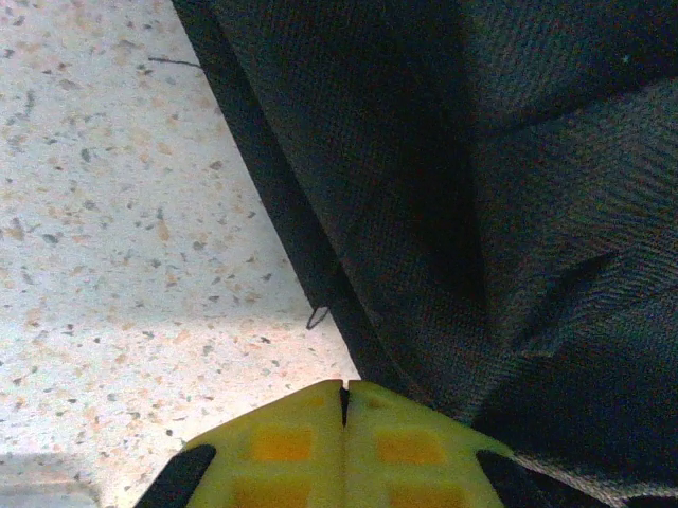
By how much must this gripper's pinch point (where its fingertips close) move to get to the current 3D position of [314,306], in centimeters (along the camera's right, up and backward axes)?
(-0.8, 1.9, -2.6)

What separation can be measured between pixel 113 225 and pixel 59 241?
0.016 metres

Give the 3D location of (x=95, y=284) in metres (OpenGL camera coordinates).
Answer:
(-0.070, -0.009, -0.119)

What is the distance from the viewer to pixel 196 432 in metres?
0.125

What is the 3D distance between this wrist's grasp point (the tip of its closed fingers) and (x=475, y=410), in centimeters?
3.0

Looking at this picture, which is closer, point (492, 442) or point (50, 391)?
point (492, 442)

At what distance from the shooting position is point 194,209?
0.118 m

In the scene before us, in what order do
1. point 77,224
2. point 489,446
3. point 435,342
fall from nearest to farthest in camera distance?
1. point 489,446
2. point 435,342
3. point 77,224

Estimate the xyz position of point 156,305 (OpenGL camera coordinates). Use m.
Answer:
(-0.054, -0.015, -0.120)

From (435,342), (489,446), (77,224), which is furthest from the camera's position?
(77,224)

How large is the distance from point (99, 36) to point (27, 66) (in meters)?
0.021

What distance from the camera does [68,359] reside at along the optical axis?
4.73 inches

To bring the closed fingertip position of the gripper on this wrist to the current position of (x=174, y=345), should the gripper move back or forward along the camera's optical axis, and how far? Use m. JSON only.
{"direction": "forward", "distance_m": 0.029}

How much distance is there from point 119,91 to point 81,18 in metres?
0.021

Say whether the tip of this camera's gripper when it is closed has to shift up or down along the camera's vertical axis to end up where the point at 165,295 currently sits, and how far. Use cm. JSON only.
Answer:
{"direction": "up", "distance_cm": 2.2}

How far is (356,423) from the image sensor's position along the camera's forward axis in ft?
0.233

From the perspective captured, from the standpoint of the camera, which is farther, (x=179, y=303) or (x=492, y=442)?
(x=179, y=303)

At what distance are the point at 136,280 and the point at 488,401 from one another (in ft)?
0.330

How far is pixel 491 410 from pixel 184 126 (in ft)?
0.361

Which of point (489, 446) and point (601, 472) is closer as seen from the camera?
point (489, 446)

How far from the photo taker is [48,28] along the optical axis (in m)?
0.111

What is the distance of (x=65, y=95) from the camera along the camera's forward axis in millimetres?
113

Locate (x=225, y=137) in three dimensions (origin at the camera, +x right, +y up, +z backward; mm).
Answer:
(-32, 33, -117)

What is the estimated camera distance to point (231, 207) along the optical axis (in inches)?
4.69

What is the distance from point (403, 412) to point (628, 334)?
6.6 cm

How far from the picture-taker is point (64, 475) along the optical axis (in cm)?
12.3

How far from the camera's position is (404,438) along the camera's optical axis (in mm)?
70
